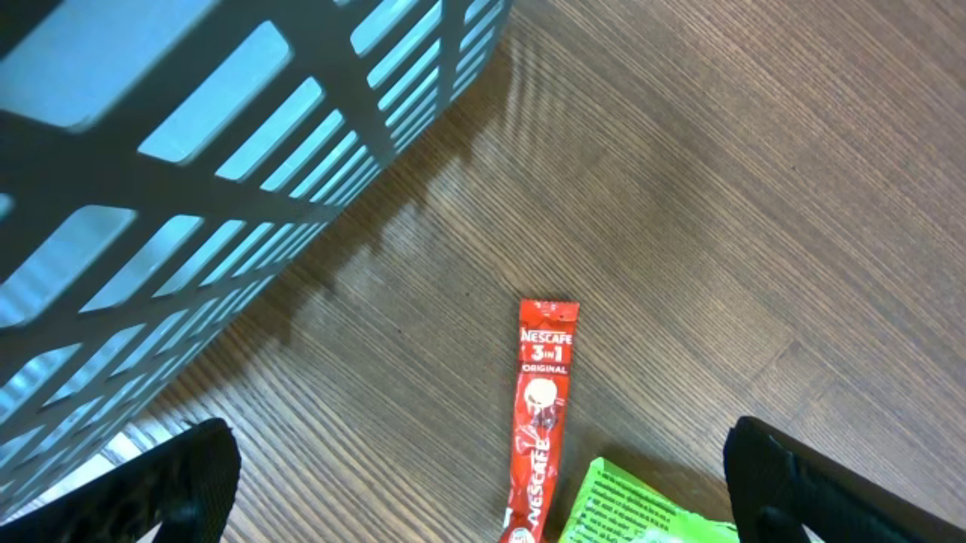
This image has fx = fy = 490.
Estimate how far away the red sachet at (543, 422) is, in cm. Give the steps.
True size ≈ 2.9 cm
Endpoints: (514, 420), (564, 425)
Size in the image = √((564 - 514)² + (425 - 420)²) = 50 px
Depth = focal length · true size / size in the image = 490 · 2.9 / 50 = 28.4 cm
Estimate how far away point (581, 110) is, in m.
0.292
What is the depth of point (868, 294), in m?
0.302
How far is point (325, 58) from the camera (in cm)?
11.2
